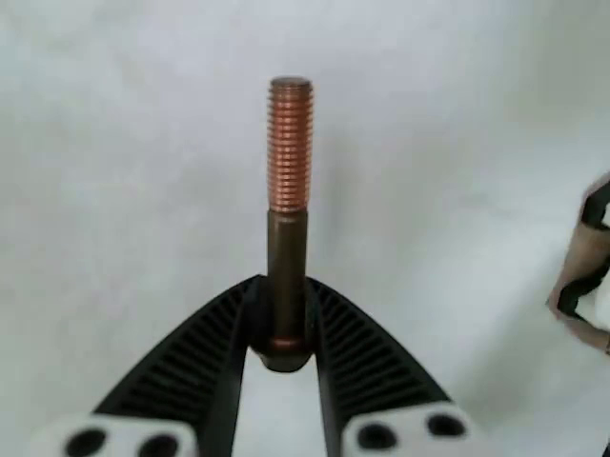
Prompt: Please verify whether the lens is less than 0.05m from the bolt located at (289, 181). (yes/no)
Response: no

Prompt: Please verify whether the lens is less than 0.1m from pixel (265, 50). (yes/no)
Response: no

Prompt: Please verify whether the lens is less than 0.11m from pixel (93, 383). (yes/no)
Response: no

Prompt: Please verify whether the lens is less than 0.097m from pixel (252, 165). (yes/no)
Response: no

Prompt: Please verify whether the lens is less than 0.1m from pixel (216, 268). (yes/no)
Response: no

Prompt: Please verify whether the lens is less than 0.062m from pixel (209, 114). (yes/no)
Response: no

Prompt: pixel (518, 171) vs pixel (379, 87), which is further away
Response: pixel (518, 171)

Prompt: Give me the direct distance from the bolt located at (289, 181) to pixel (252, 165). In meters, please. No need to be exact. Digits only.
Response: 0.04

